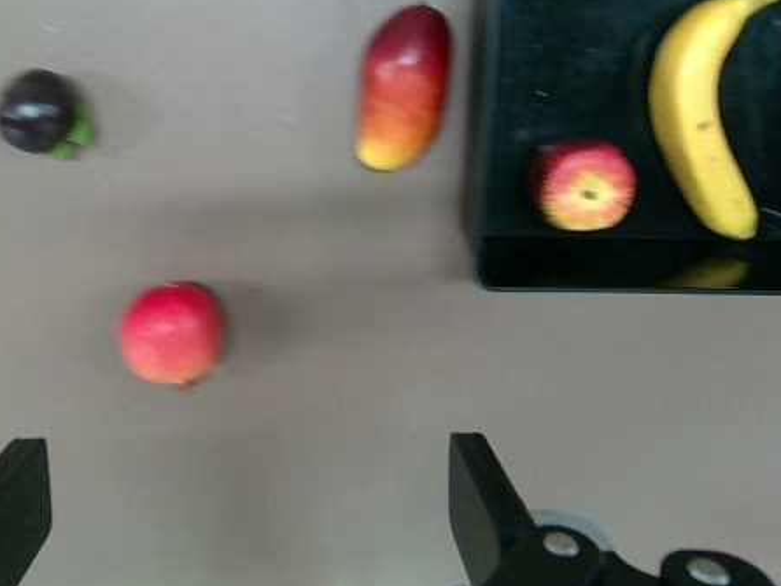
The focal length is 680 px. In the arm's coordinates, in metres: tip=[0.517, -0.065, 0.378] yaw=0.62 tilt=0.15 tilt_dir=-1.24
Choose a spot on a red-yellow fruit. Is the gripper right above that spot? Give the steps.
Red-yellow fruit: pixel (405, 81)
Where the gripper would land: (304, 159)
Error right in the image ≈ 0.073 m
Error up in the image ≈ 0.064 m
Image right, in the arm's axes = (cos(yaw), sin(yaw)) = (cos(0.62), sin(0.62)) = (0.814, 0.581)
Image up, in the arm's axes = (-sin(yaw), cos(yaw)) = (-0.581, 0.814)
Move = error right × image right + error up × image up = 0.073 × (0.814, 0.581) + 0.064 × (-0.581, 0.814) = (0.022, 0.095) m
Goal = tip + move = (0.517, -0.065) + (0.022, 0.095) = (0.539, 0.030) m
Distance to move = √(0.022² + 0.095²) = 0.098 m
Lined up (within 0.02 m)? 0.098 ≥ 0.02, so no
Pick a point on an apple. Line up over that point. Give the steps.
Apple: pixel (580, 179)
Where the gripper would land: (304, 159)
Error right in the image ≈ 0.194 m
Error up in the image ≈ -0.006 m
Image right, in the arm's axes = (cos(yaw), sin(yaw)) = (cos(0.62), sin(0.62)) = (0.814, 0.581)
Image up, in the arm's axes = (-sin(yaw), cos(yaw)) = (-0.581, 0.814)
Move = error right × image right + error up × image up = 0.194 × (0.814, 0.581) + (-0.006) × (-0.581, 0.814) = (0.161, 0.108) m
Goal = tip + move = (0.517, -0.065) + (0.161, 0.108) = (0.678, 0.043) m
Distance to move = √(0.161² + 0.108²) = 0.194 m
Lined up to begin with (within 0.02 m)? 0.194 ≥ 0.02, so no
